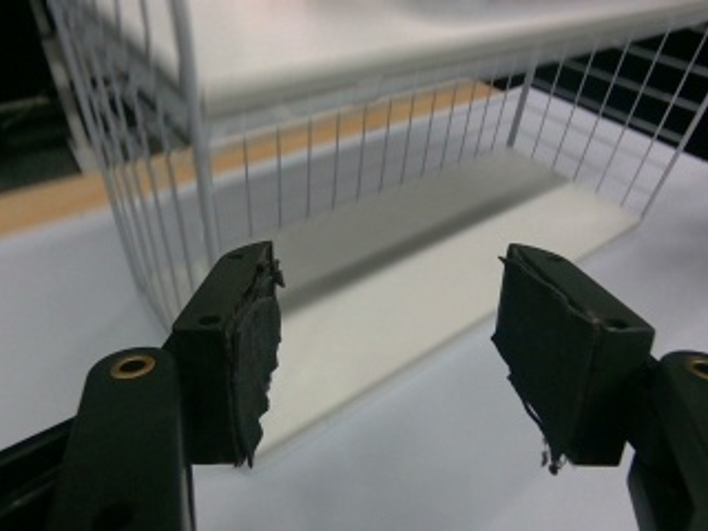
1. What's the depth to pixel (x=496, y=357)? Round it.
31 cm
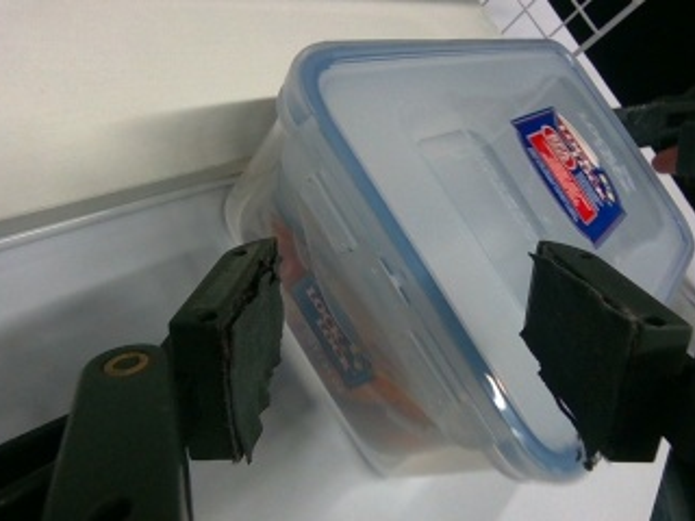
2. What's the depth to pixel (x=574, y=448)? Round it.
11 cm
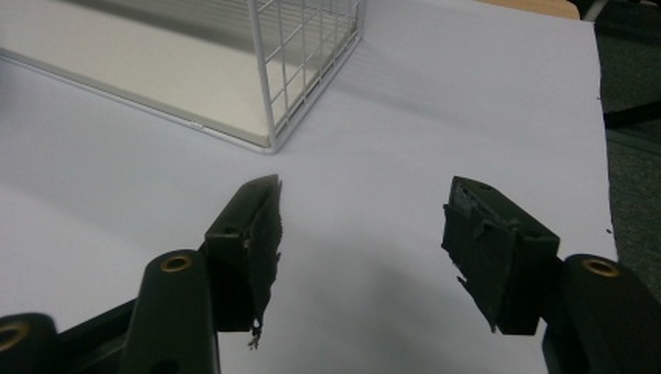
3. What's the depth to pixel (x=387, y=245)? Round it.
19 cm
